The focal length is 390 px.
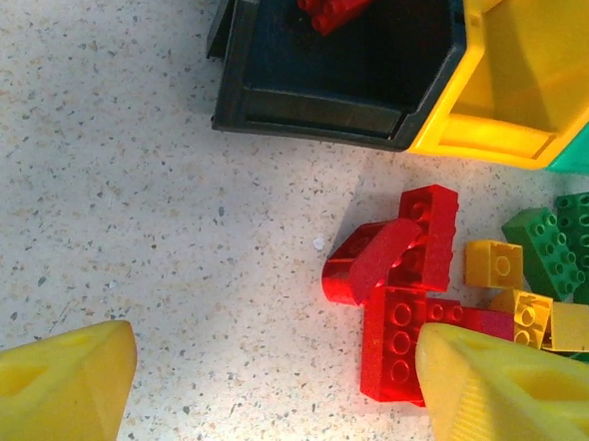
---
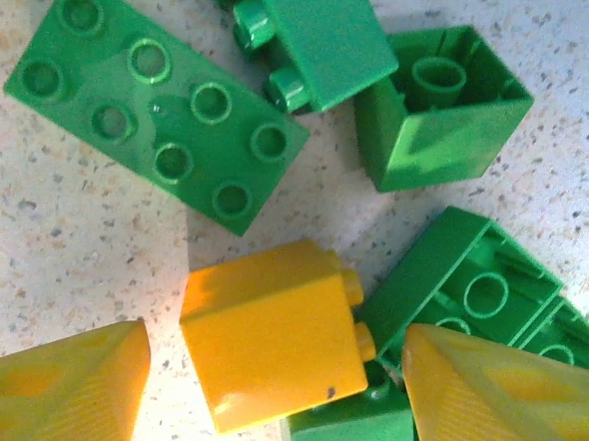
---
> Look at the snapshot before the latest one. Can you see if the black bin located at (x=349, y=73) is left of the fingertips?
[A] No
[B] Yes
A
